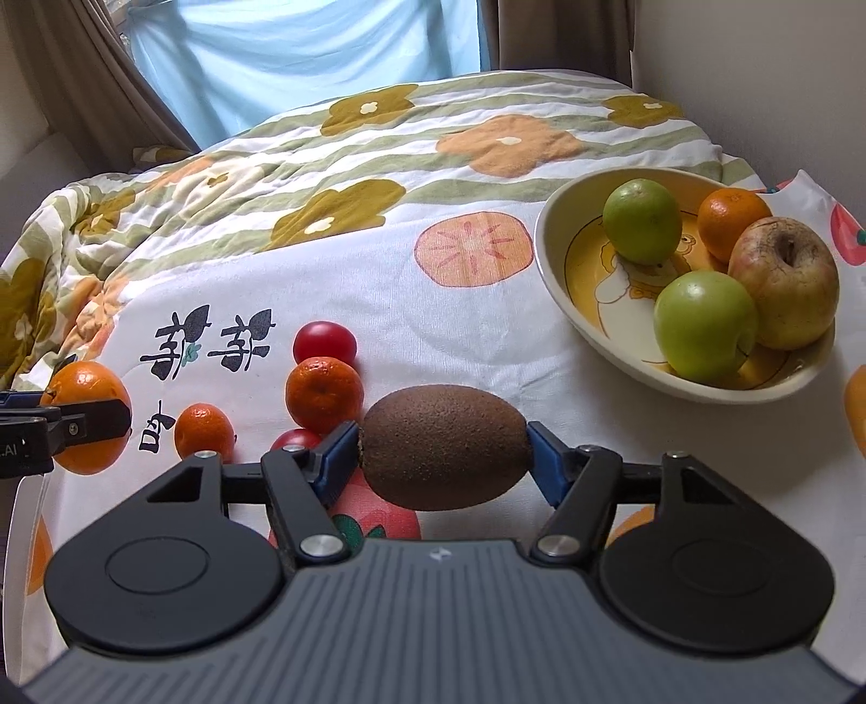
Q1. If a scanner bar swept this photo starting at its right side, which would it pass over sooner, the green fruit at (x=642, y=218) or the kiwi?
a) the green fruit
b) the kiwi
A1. a

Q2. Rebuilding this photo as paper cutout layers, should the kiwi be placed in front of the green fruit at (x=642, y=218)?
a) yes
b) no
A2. a

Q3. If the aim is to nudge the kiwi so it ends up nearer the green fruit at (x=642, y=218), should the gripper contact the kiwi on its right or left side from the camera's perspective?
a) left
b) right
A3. a

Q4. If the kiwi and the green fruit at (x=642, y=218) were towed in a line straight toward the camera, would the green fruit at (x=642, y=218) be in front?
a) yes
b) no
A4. b

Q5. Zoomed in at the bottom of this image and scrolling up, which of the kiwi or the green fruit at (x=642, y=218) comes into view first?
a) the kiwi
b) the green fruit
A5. a

